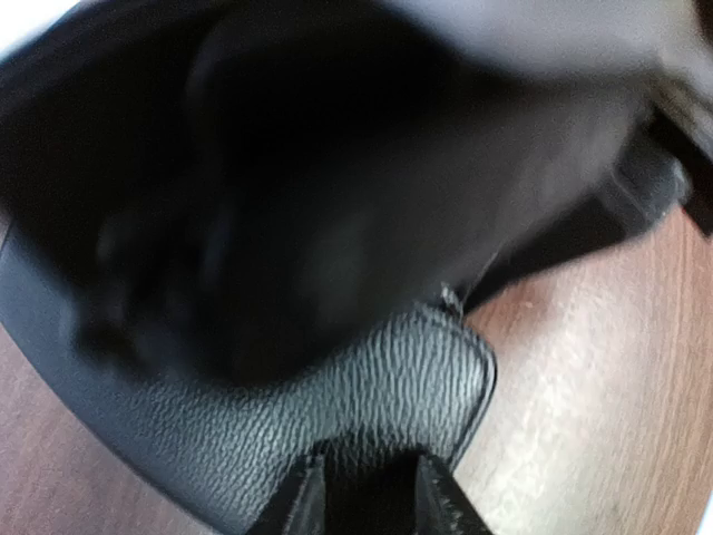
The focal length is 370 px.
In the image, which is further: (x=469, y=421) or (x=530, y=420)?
(x=530, y=420)

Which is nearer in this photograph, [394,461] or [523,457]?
[394,461]

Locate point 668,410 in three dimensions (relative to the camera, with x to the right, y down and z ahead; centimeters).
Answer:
(13.3, 5.8, 12.1)

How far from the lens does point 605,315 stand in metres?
0.137

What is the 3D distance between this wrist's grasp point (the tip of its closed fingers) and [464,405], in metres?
0.032

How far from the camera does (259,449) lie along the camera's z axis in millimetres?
96

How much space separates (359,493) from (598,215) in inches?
3.54

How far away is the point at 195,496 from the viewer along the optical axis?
0.106 meters

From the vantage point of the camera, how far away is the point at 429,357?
10.0 centimetres

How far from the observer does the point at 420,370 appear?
0.098 m

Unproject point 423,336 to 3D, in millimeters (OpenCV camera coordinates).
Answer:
(16, 16, 102)

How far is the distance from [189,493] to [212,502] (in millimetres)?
21

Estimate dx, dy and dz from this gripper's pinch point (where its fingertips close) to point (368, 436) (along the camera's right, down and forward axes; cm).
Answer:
(-0.1, -1.0, 0.2)

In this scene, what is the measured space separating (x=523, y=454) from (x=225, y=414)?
106mm

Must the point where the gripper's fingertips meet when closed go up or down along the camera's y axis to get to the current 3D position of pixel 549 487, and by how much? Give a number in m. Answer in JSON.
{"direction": "down", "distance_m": 0.027}

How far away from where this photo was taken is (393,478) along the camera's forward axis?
0.093 m

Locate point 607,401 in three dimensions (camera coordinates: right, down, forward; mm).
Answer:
(98, 50, 126)

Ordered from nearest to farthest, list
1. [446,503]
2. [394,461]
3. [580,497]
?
[446,503]
[394,461]
[580,497]

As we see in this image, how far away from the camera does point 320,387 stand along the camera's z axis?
101mm

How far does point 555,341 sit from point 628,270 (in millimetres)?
54

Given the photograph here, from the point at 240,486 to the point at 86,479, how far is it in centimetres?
10.2

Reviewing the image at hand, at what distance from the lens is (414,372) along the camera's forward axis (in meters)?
0.098

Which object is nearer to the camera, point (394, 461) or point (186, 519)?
point (394, 461)

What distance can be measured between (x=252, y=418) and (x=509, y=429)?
3.62 inches

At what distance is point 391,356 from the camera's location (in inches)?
3.95

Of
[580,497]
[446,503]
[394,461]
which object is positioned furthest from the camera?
[580,497]

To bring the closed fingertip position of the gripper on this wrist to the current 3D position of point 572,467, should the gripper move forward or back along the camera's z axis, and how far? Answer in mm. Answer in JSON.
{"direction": "forward", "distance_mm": 25}
